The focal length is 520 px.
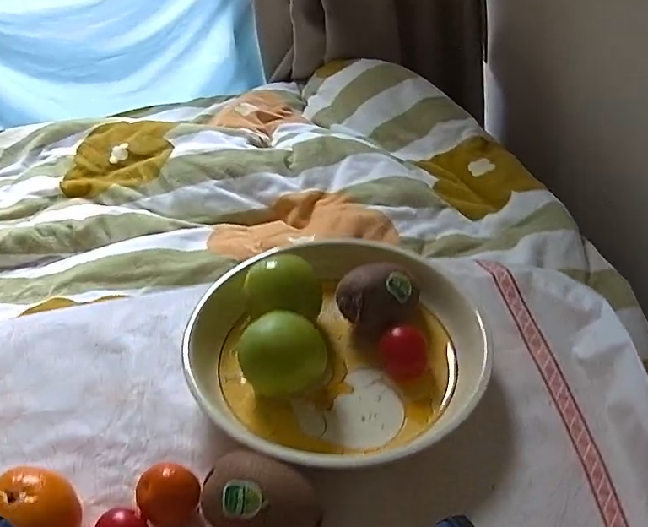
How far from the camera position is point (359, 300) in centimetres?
34.1

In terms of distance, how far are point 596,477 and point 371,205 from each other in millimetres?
585

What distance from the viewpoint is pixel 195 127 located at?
3.185 feet

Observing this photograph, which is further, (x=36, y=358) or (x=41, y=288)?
(x=41, y=288)

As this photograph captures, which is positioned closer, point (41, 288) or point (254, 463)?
point (254, 463)

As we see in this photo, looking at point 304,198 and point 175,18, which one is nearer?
point 304,198

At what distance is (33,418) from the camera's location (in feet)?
1.032

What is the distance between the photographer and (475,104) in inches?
55.62

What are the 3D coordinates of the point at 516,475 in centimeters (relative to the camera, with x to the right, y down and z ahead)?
(12.1, 11.9, 27.8)

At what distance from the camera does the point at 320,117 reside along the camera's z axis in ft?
3.825

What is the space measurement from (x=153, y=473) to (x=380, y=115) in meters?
0.964

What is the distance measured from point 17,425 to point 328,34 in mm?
1122

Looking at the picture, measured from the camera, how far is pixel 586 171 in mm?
1028

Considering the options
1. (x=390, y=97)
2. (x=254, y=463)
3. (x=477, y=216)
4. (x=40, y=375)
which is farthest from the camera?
(x=390, y=97)

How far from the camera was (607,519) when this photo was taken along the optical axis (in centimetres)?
24.9

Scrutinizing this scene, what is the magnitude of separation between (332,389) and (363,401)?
0.071 feet

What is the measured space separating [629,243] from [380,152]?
20.68 inches

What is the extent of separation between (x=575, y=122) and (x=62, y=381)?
1.107 metres

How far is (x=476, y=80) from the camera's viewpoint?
137.5 cm

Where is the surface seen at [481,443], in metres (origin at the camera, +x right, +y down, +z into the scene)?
(0.101, 0.105, 0.297)

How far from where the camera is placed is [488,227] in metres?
0.777

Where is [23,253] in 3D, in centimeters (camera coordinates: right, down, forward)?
(-51.8, -3.7, 80.0)

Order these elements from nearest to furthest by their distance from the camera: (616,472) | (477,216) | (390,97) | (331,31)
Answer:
(616,472) → (477,216) → (390,97) → (331,31)
